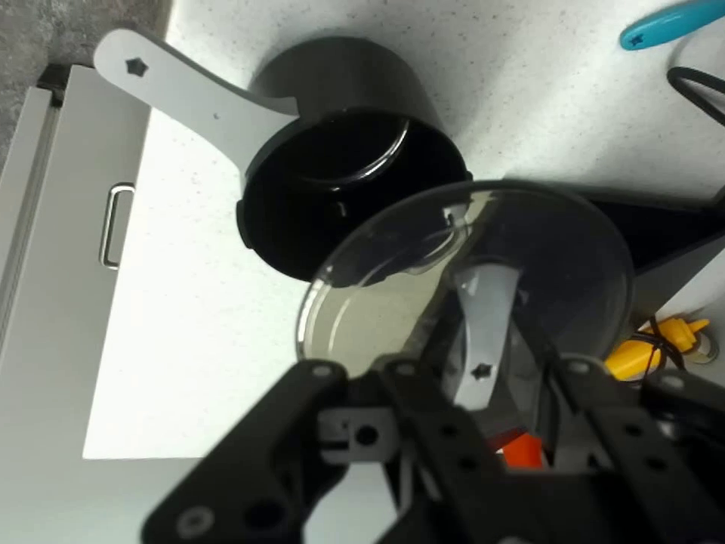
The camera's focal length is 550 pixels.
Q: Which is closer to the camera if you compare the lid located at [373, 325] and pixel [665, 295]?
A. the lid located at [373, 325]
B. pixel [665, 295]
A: A
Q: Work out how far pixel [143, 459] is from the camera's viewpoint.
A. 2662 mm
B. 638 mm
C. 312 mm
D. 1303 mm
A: B
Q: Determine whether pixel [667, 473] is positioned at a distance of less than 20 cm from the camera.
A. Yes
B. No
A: A
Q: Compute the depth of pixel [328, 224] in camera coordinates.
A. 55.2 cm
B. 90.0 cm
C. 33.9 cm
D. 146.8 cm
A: C
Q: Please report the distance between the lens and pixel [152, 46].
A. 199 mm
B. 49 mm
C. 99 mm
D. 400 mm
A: A
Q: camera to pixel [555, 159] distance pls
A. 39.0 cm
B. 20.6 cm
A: A
